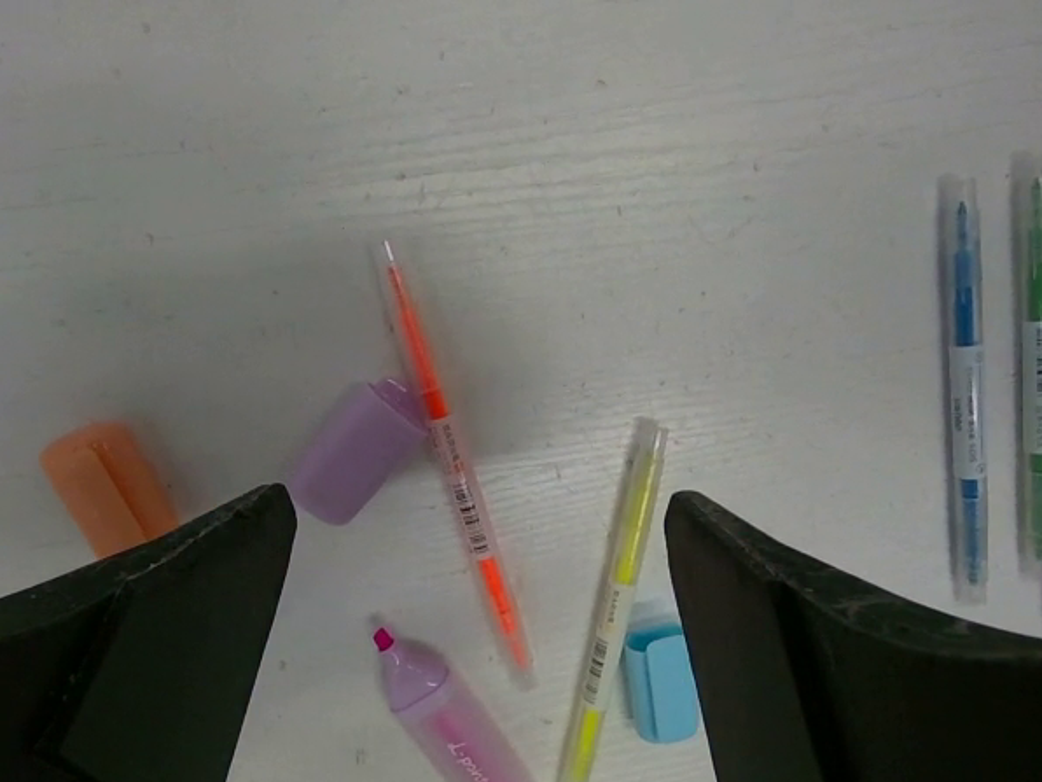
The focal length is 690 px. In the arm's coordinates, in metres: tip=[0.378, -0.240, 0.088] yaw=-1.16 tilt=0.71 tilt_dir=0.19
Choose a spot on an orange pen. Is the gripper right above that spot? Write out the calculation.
Orange pen: at (465, 490)
Spot straight below the gripper: (447, 441)
Offset right in the image ≈ 0.005 m
Offset up in the image ≈ -0.015 m
Image right, in the arm's axes = (cos(yaw), sin(yaw)) = (cos(-1.16), sin(-1.16)) = (0.399, -0.917)
Image up, in the arm's axes = (-sin(yaw), cos(yaw)) = (0.917, 0.399)
Move = offset right × image right + offset up × image up = 0.005 × (0.399, -0.917) + (-0.015) × (0.917, 0.399) = (-0.012, -0.011) m
Target = tip + move = (0.378, -0.240) + (-0.012, -0.011) = (0.366, -0.251) m
Length of the move = √((-0.012)² + (-0.011)²) = 0.016 m
Lined up (within 0.02 m)? 0.016 < 0.02, so yes
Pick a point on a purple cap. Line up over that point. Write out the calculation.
Purple cap: at (371, 432)
Spot straight below the gripper: (447, 441)
Offset right in the image ≈ -0.023 m
Offset up in the image ≈ 0.006 m
Image right, in the arm's axes = (cos(yaw), sin(yaw)) = (cos(-1.16), sin(-1.16)) = (0.399, -0.917)
Image up, in the arm's axes = (-sin(yaw), cos(yaw)) = (0.917, 0.399)
Move = offset right × image right + offset up × image up = -0.023 × (0.399, -0.917) + 0.006 × (0.917, 0.399) = (-0.004, 0.023) m
Target = tip + move = (0.378, -0.240) + (-0.004, 0.023) = (0.374, -0.217) m
Length of the move = √((-0.004)² + 0.023²) = 0.023 m
Lined up before the move (within 0.02 m)? 0.023 ≥ 0.02, so no
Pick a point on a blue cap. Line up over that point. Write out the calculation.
Blue cap: at (656, 655)
Spot straight below the gripper: (447, 441)
Offset right in the image ≈ 0.068 m
Offset up in the image ≈ -0.074 m
Image right, in the arm's axes = (cos(yaw), sin(yaw)) = (cos(-1.16), sin(-1.16)) = (0.399, -0.917)
Image up, in the arm's axes = (-sin(yaw), cos(yaw)) = (0.917, 0.399)
Move = offset right × image right + offset up × image up = 0.068 × (0.399, -0.917) + (-0.074) × (0.917, 0.399) = (-0.041, -0.092) m
Target = tip + move = (0.378, -0.240) + (-0.041, -0.092) = (0.337, -0.332) m
Length of the move = √((-0.041)² + (-0.092)²) = 0.101 m
Lined up before the move (within 0.02 m)? 0.101 ≥ 0.02, so no
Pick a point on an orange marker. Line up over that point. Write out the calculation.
Orange marker: at (107, 485)
Spot straight below the gripper: (447, 441)
Offset right in the image ≈ -0.095 m
Offset up in the image ≈ -0.006 m
Image right, in the arm's axes = (cos(yaw), sin(yaw)) = (cos(-1.16), sin(-1.16)) = (0.399, -0.917)
Image up, in the arm's axes = (-sin(yaw), cos(yaw)) = (0.917, 0.399)
Move = offset right × image right + offset up × image up = -0.095 × (0.399, -0.917) + (-0.006) × (0.917, 0.399) = (-0.043, 0.085) m
Target = tip + move = (0.378, -0.240) + (-0.043, 0.085) = (0.335, -0.155) m
Length of the move = √((-0.043)² + 0.085²) = 0.095 m
Lined up before the move (within 0.02 m)? 0.095 ≥ 0.02, so no
